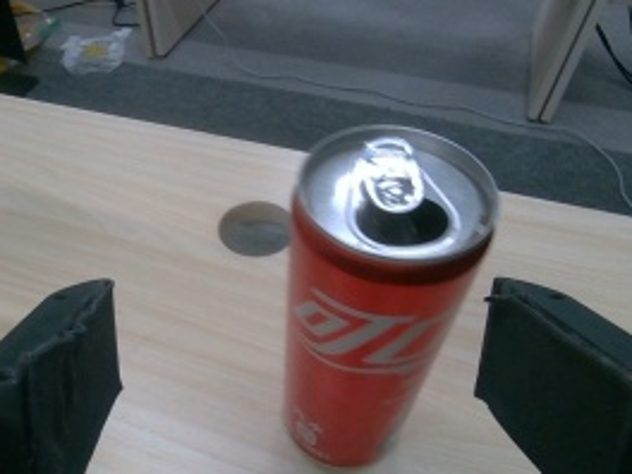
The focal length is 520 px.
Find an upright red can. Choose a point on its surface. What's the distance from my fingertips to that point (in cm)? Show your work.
Where the fingertips would meet: pixel (291, 300), depth: about 11.2 cm
Upright red can: pixel (379, 307), depth: about 13.9 cm
Ahead = object depth - fingertip depth = 13.9 - 11.2 = 2.7 cm
Right of the fingertips: about 2.5 cm
Down from the fingertips: about 0.3 cm
Total distance = sqrt(ahead^2 + right^2 + down^2) = sqrt(2.7^2 + 2.5^2 + 0.3^2) = 3.7 cm
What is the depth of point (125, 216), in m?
0.34
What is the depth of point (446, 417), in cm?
25.1
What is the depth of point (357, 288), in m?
0.14
